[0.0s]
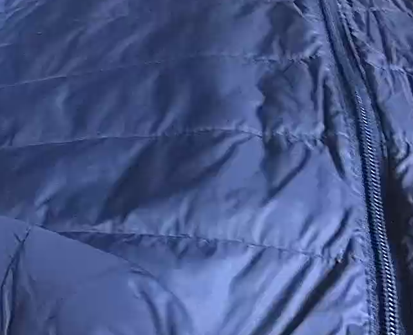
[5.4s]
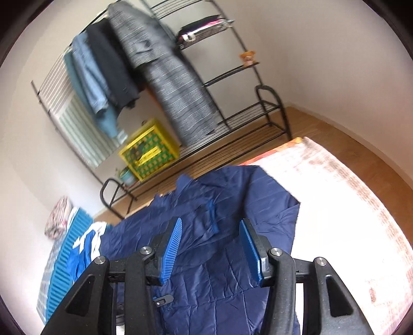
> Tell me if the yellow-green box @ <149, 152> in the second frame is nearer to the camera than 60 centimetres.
no
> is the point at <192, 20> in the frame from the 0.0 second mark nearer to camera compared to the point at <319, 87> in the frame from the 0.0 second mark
no
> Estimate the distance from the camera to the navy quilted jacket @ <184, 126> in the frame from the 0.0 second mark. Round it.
17 centimetres or so.
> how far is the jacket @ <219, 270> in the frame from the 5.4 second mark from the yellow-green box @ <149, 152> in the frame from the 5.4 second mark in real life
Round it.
I'd say 88 centimetres.
